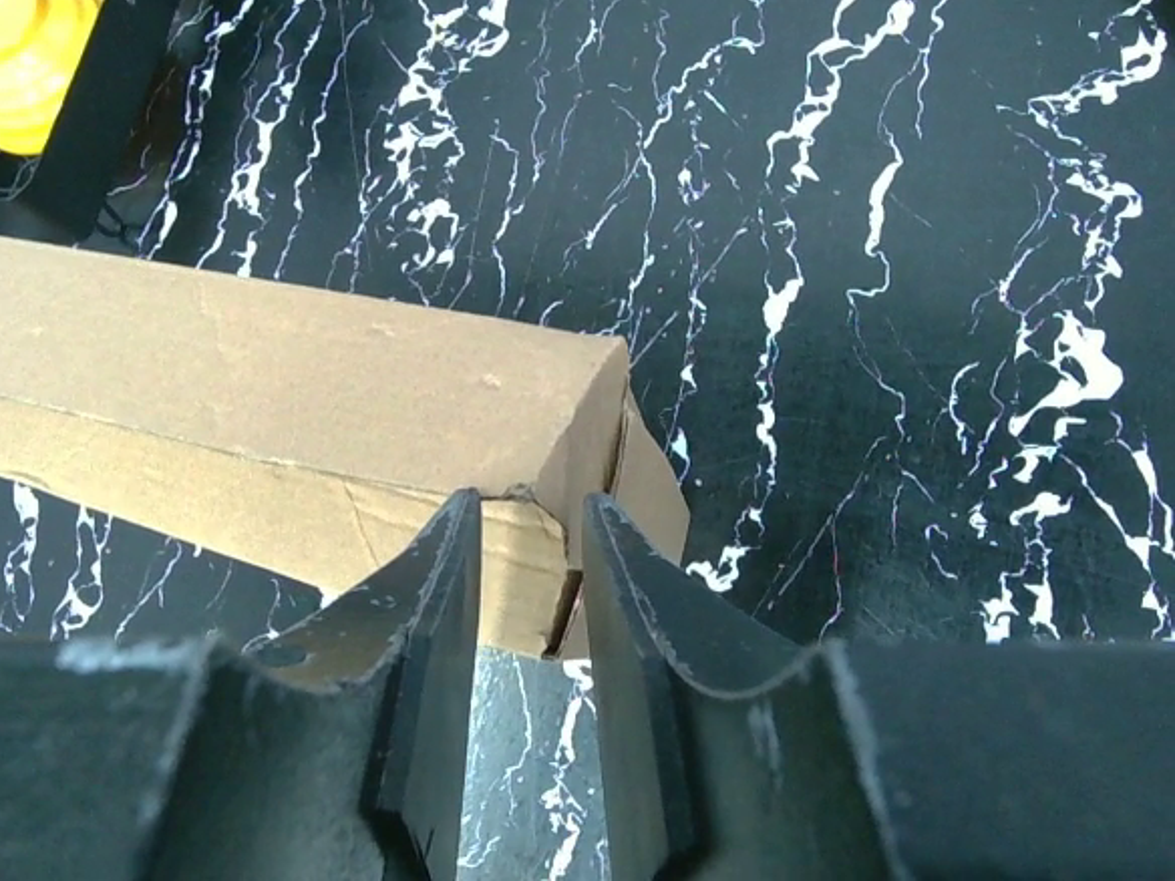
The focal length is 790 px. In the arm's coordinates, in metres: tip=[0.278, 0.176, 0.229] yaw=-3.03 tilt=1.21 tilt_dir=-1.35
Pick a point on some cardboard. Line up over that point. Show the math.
Cardboard: at (282, 427)
Where the gripper would land: (543, 517)
Gap right in the picture ~ -0.061 m
Gap up in the picture ~ 0.024 m
Picture right, in the arm's axes = (cos(yaw), sin(yaw)) = (cos(-3.03), sin(-3.03)) = (-0.994, -0.111)
Picture up, in the arm's axes = (-sin(yaw), cos(yaw)) = (0.111, -0.994)
Move = gap right * picture right + gap up * picture up = -0.061 * (-0.994, -0.111) + 0.024 * (0.111, -0.994) = (0.063, -0.017) m
New position = tip + move = (0.278, 0.176) + (0.063, -0.017) = (0.341, 0.159) m
Distance to move = sqrt(0.063**2 + (-0.017)**2) = 0.065 m
Already lined up (within 0.02 m)? 0.065 >= 0.02, so no
